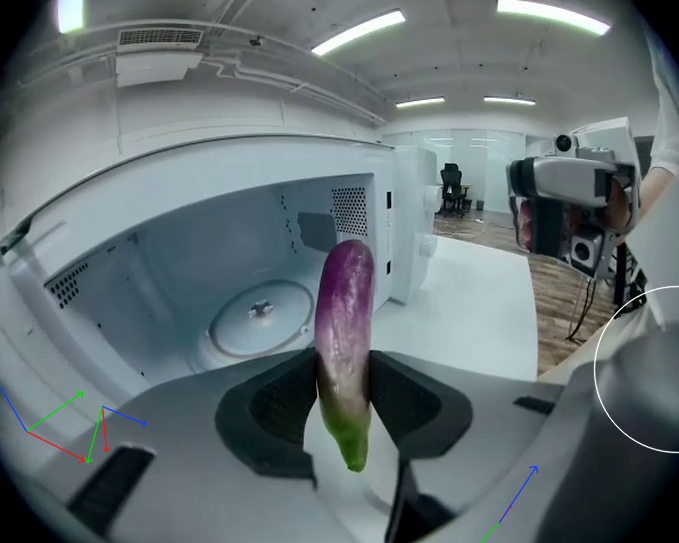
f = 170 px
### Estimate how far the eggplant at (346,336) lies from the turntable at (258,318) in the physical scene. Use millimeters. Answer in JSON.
{"estimate_mm": 210}

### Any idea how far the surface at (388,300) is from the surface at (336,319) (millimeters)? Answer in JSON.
{"estimate_mm": 253}

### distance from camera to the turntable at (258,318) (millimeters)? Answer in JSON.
{"estimate_mm": 249}

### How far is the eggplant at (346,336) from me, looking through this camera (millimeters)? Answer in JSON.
{"estimate_mm": 87}

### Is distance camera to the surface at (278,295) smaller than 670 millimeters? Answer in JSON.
{"estimate": true}

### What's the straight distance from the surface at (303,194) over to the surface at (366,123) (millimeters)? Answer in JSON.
{"estimate_mm": 5864}

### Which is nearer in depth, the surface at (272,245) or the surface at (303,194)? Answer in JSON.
{"estimate": "surface at (303,194)"}

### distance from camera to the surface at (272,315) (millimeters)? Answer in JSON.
{"estimate_mm": 252}

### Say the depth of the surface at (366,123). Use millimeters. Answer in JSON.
{"estimate_mm": 4161}

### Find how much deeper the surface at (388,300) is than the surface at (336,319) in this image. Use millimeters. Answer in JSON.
{"estimate_mm": 232}

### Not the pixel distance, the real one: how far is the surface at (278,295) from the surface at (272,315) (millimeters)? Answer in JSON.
{"estimate_mm": 49}

